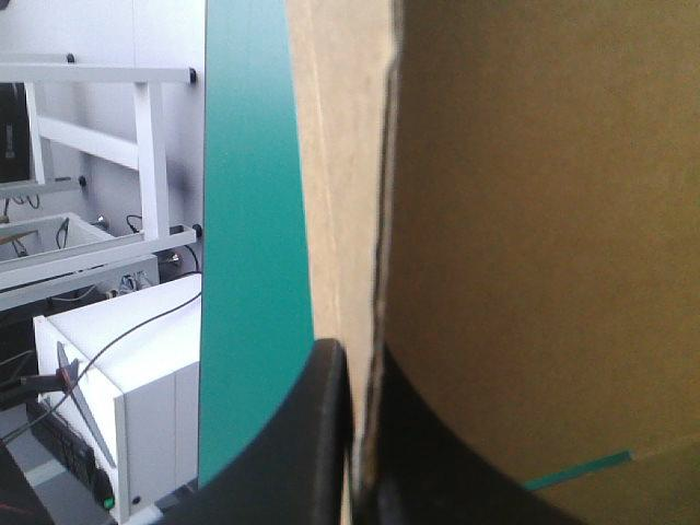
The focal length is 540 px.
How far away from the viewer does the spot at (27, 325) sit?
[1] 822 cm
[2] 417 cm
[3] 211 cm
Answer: [3] 211 cm
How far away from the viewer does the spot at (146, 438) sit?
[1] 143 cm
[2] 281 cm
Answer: [1] 143 cm
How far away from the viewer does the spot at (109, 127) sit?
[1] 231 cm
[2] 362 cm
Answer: [1] 231 cm
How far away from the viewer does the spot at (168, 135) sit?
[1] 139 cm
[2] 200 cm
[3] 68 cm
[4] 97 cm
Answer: [2] 200 cm
